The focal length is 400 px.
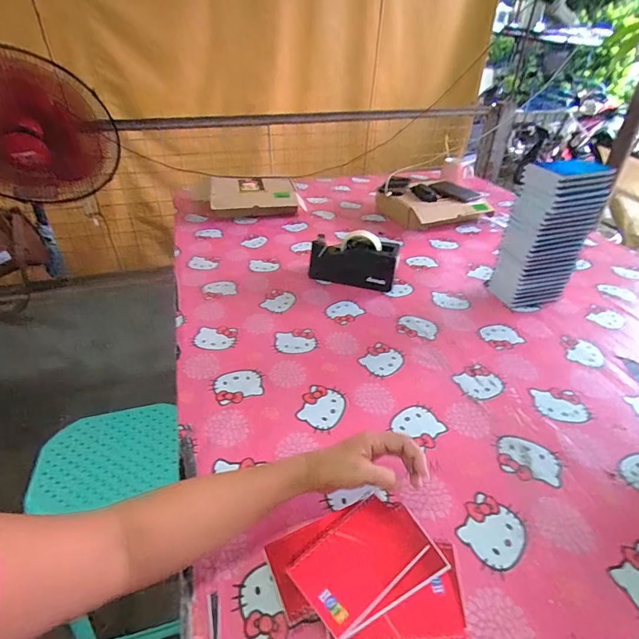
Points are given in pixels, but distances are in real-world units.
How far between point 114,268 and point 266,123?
2.984 ft

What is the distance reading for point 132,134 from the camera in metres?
1.427

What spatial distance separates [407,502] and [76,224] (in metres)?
1.661

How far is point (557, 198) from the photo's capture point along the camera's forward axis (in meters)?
0.724

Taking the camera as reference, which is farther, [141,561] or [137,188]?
[137,188]

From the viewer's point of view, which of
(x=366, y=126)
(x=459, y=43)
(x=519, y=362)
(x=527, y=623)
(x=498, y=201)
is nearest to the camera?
(x=527, y=623)

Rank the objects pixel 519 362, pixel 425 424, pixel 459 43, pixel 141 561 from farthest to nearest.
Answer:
pixel 459 43 > pixel 519 362 > pixel 425 424 > pixel 141 561

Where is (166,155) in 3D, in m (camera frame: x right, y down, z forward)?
(-0.598, -0.639, 1.562)

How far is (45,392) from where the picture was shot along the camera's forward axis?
176.1cm

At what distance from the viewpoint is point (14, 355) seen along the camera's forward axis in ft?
5.523

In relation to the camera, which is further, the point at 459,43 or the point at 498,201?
the point at 459,43

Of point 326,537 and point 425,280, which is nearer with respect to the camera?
point 326,537

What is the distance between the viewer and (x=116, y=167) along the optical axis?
136.2 centimetres

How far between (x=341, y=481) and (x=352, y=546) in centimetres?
7.9

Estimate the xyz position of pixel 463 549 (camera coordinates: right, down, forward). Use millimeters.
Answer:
(166, 265, 460)

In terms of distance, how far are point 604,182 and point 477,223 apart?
545 millimetres

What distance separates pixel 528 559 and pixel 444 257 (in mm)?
773

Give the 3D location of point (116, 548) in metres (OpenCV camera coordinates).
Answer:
(-0.169, 0.191, 0.334)

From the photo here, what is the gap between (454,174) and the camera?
1.576 meters

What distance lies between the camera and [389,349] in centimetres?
75.3

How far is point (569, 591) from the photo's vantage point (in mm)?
428

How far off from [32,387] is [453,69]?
8.354 feet

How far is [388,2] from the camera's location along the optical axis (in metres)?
1.741
